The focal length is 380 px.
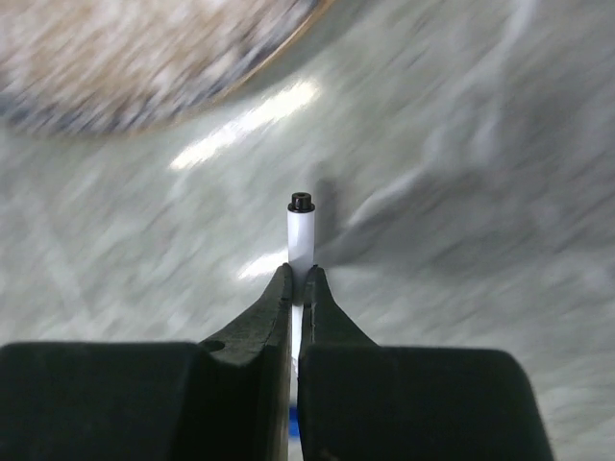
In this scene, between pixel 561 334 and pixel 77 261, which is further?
pixel 77 261

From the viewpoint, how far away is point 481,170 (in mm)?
126

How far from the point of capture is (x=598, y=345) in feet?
0.460

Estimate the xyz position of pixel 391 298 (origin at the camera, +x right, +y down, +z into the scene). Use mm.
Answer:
(32, 29, 156)

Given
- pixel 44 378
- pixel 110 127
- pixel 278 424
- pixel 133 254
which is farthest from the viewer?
pixel 133 254

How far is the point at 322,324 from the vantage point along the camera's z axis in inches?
3.45

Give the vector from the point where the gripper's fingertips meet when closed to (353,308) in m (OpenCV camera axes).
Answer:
(0.022, 0.016, 0.015)

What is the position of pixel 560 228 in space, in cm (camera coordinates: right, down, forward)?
(8.3, 0.0, 12.7)

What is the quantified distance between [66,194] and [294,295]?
14.3 cm

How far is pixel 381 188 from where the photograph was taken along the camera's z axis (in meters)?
0.138

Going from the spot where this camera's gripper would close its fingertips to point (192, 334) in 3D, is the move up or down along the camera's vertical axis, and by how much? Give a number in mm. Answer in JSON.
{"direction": "down", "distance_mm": 38}

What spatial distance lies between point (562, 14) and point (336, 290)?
0.120 metres

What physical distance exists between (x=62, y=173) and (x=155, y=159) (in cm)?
5.5

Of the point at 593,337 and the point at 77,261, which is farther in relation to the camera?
the point at 77,261

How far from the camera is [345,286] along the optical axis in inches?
6.32

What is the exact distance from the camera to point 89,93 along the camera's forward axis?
0.457 feet

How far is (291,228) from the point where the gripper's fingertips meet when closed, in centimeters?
2.4

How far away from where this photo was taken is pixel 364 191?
0.462 ft

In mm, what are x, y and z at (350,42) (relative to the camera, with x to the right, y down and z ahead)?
(11, -60, 121)

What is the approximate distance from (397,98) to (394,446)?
0.375 ft

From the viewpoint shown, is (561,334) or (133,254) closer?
(561,334)

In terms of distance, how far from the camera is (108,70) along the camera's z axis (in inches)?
5.36

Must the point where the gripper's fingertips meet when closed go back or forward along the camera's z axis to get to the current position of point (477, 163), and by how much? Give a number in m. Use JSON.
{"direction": "back", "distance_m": 0.024}

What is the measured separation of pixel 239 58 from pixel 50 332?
0.737ft

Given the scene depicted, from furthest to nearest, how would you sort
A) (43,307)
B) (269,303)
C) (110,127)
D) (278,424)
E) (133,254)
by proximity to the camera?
1. (43,307)
2. (133,254)
3. (110,127)
4. (269,303)
5. (278,424)

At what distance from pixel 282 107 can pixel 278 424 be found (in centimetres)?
10.4

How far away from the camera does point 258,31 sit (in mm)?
114
